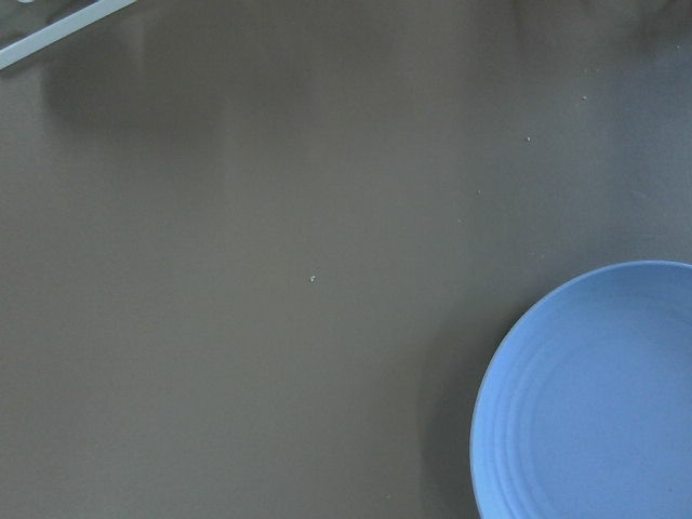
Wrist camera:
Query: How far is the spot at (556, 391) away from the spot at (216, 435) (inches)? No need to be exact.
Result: About 8 inches
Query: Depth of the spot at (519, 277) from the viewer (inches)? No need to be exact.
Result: About 13 inches
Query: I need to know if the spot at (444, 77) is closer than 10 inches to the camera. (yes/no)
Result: No
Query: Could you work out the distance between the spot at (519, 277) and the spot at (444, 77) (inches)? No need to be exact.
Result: About 6 inches
